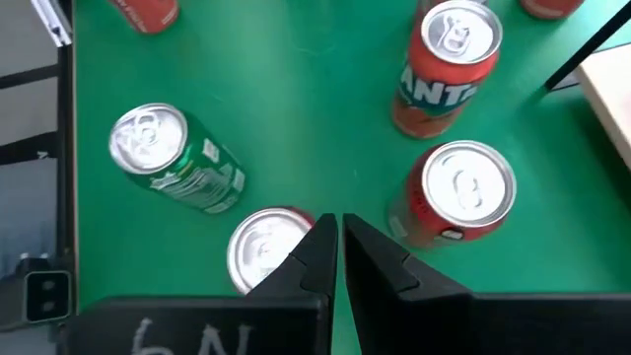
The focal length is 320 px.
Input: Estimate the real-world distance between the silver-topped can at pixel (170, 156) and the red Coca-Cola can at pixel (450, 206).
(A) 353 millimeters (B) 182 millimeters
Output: B
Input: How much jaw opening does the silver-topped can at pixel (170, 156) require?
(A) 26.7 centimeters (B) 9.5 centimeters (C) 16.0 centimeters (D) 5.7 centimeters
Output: D
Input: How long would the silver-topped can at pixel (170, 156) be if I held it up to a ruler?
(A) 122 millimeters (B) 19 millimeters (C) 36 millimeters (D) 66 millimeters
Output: A
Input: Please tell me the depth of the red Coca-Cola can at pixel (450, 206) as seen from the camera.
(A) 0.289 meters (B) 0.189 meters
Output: B
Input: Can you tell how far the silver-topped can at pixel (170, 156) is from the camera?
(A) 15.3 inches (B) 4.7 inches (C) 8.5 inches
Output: C
